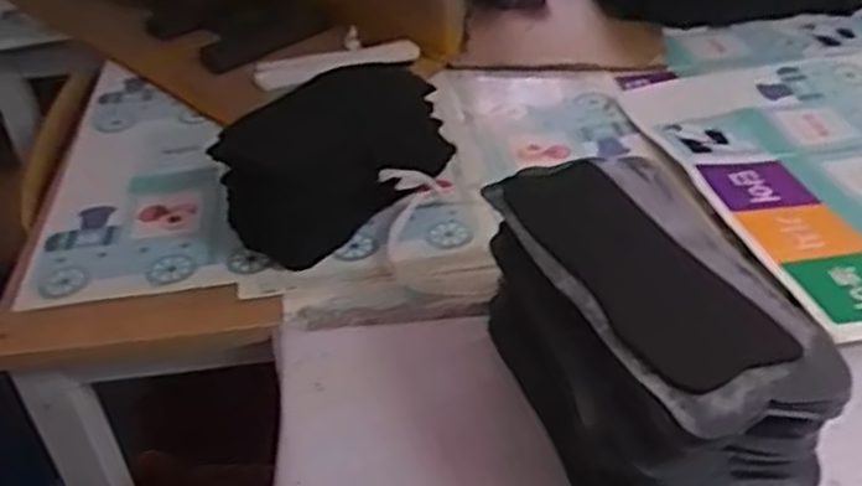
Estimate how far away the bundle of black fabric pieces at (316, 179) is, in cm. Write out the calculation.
Edge pixels: (228, 218), (433, 106)
Real span ~ 20.0 cm
Apparent span = sqrt((433 - 228)**2 + (218 - 106)**2) = 234 px
Focal length ~ 850 px
Depth = focal length * real span / apparent span = 850 * 20.0 / 234 = 72.6 cm
